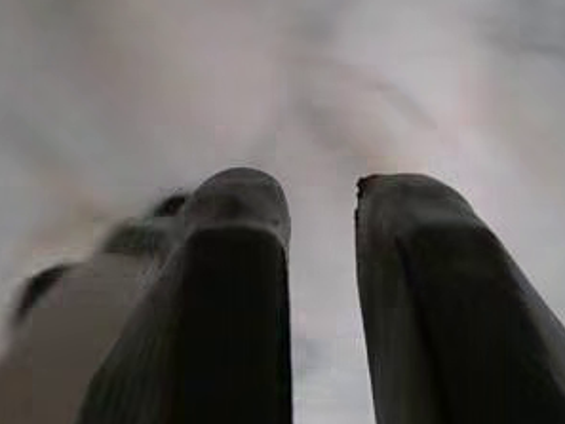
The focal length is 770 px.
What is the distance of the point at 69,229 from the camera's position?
625mm

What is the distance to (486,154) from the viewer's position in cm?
62.6

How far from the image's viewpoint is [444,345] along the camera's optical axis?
0.062 metres

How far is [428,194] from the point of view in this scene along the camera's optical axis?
8.3cm

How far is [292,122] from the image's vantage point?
24.55 inches

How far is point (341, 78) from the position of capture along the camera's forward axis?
2.022 feet

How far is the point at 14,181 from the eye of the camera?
0.620 meters

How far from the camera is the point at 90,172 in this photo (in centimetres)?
62.3

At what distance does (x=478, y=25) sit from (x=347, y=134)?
0.449ft

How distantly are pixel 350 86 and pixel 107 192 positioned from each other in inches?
8.51

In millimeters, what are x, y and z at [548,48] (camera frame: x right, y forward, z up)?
(216, 613, 132)

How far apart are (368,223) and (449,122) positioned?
0.555m

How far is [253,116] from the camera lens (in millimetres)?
623

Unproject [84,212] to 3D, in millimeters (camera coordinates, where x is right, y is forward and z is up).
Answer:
(-161, 625, 0)

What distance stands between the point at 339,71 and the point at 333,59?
0.034 ft

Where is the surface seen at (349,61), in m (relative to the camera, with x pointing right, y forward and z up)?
(0.054, 0.614, 0.121)
